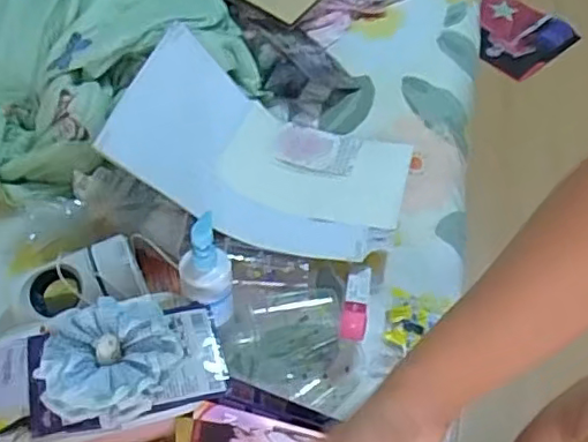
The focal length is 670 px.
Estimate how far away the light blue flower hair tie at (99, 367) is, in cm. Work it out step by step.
Edges: (39, 358), (181, 358)
Physical size: about 15.3 cm
Size in pixels = 181 - 39 = 142 px
Depth = focal length * physical size / size in pixels = 670 * 15.3 / 142 = 72.2 cm
